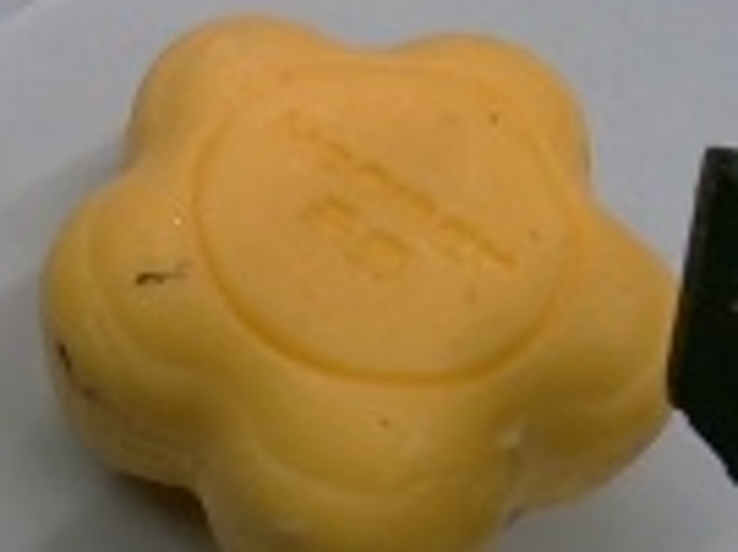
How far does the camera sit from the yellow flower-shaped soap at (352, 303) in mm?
Estimated at 113 millimeters.
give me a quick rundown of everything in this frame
A yellow, flower-shaped object with rounded lobes sits on a plain pale surface. Its top has a circular groove with faint lettering pressed inside, and there are a few dark marks on the side. A dark piece, likely a gripper finger, comes in from the right edge.
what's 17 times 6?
17 times 6 is 102.
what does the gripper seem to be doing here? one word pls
Grasping
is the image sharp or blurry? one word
Blurry
